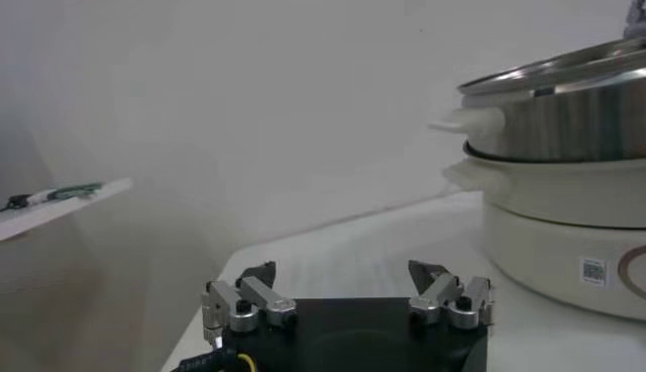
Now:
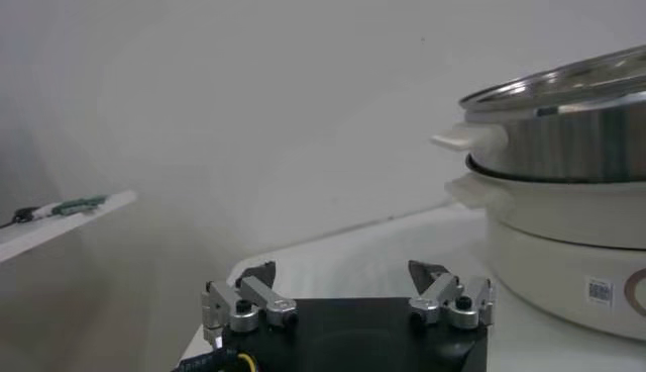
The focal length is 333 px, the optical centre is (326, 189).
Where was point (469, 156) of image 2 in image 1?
[467, 142]
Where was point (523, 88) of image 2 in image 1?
[521, 76]
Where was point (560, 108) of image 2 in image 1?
[556, 88]
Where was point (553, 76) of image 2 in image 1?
[550, 65]
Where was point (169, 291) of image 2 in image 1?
[165, 281]
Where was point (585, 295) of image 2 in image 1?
[580, 276]
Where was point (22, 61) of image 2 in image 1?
[17, 46]
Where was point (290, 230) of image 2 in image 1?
[287, 221]
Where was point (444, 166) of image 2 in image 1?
[440, 154]
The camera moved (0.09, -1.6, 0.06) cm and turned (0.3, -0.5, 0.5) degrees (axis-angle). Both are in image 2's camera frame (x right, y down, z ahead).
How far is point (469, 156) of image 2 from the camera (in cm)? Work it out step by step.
In image 1: (467, 142)
Lens distortion: small
With the camera's turn undone = (467, 142) rotated by (-0.3, 0.5, -0.5) degrees = (470, 142)
Disparity in y = 142 - 156 = -14 px
Pixels from centre = 142 - 189 = -47 px
Depth = (focal length * move down - pixels from centre * move ahead) / disparity = (333 * (-1.6) - (-47) * 0.06) / (-14) = (-532.8 - (-2.82)) / (-14) = -529.98 / (-14) = 37.9 cm
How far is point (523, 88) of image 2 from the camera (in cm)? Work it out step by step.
In image 1: (521, 76)
Lens distortion: small
With the camera's turn undone = (521, 76) rotated by (-0.3, 0.5, -0.5) degrees = (524, 76)
Disparity in y = 76 - 88 = -12 px
Pixels from centre = 76 - 189 = -113 px
Depth = (focal length * move down - pixels from centre * move ahead) / disparity = (333 * (-1.6) - (-113) * 0.06) / (-12) = (-532.8 - (-6.78)) / (-12) = -526.02 / (-12) = 43.8 cm
